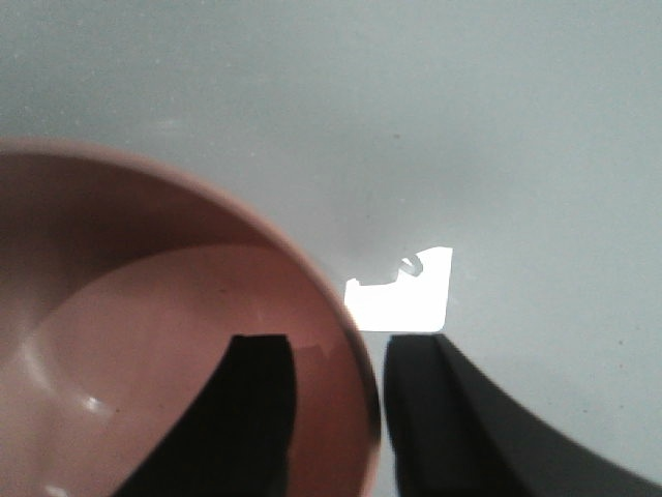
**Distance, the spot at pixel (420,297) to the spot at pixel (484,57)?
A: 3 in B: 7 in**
A: 3 in

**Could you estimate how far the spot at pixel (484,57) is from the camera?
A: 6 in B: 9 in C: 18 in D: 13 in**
A: 6 in

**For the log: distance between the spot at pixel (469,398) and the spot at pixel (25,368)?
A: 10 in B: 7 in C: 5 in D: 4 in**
C: 5 in

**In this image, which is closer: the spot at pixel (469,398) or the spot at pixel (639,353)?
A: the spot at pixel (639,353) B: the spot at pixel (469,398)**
B: the spot at pixel (469,398)

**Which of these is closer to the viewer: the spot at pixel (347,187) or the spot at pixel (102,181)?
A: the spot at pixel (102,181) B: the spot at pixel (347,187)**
A: the spot at pixel (102,181)

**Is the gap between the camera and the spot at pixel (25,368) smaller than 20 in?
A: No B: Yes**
B: Yes

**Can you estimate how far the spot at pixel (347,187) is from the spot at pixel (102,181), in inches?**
3 in

